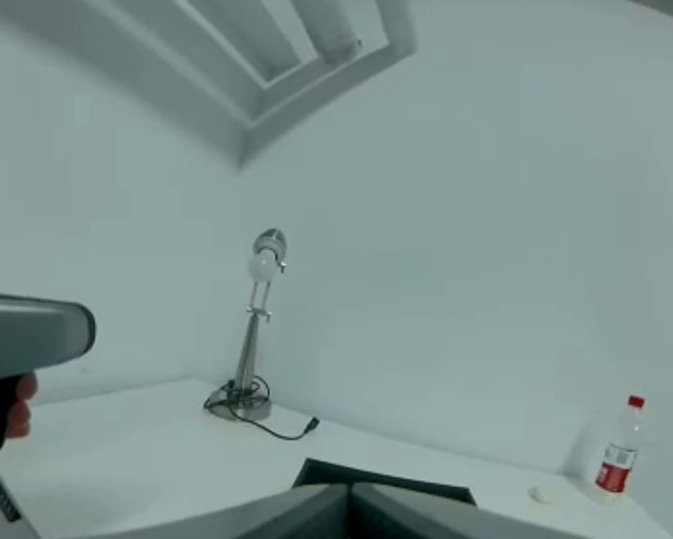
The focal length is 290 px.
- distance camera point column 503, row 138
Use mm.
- Roughly 718 millimetres.
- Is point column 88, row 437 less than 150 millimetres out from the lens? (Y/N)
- N.
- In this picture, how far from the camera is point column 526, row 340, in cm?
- Roughly 58.8 centimetres.
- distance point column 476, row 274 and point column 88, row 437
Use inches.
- Roughly 33.9 inches.
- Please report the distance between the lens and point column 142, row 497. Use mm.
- Roughly 265 millimetres.
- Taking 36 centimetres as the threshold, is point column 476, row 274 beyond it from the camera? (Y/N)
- Y.
